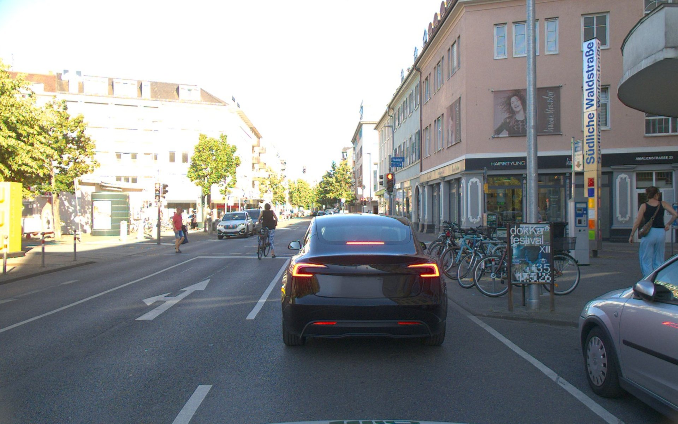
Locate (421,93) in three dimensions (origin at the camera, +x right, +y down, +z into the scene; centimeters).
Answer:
(531, -762, 3958)

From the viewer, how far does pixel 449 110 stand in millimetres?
30915

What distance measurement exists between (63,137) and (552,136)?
26518 mm

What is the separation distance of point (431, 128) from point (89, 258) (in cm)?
2259

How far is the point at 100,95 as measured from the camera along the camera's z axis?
7841 cm

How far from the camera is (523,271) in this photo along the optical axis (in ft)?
28.1

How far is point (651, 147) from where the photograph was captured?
81.4 feet

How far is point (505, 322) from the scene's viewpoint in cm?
777

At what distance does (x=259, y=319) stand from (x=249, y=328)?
1.60 feet

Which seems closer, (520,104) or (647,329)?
(647,329)

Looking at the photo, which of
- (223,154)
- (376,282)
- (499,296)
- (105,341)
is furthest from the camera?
(223,154)

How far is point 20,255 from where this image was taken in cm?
1974

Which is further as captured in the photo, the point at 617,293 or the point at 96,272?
the point at 96,272

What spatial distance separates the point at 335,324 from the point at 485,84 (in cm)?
2352

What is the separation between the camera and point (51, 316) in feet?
28.5

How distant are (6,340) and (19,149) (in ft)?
51.4

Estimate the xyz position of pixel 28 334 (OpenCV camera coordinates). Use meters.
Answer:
(-4.03, 1.53, 7.27)

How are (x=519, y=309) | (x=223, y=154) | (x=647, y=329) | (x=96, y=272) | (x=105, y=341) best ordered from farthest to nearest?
(x=223, y=154)
(x=96, y=272)
(x=519, y=309)
(x=105, y=341)
(x=647, y=329)

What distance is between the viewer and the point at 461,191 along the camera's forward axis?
2794 cm

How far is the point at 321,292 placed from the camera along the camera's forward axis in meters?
5.75

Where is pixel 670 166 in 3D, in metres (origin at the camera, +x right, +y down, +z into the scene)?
(14.08, -1.73, 24.66)

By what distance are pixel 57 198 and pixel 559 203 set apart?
27.7 meters

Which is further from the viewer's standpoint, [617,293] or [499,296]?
[499,296]
